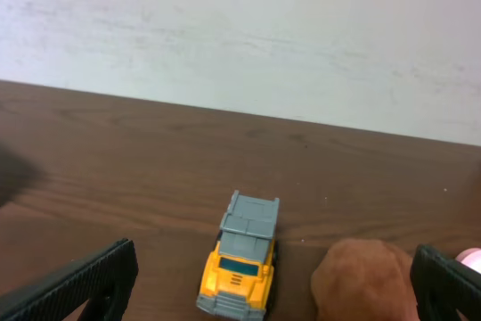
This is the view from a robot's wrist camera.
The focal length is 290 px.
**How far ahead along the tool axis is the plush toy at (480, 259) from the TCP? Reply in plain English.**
Estimated 15.5 centimetres.

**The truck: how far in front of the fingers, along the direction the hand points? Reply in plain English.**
Roughly 8.8 centimetres.

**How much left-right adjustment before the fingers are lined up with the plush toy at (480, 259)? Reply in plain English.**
Maybe 21.7 centimetres right.

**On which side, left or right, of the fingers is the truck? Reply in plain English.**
Looks like left.

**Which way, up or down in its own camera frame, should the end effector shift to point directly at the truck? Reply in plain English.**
Down, in the image.

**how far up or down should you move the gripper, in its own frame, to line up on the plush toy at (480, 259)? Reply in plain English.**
It's 14.6 centimetres down in the gripper's frame.

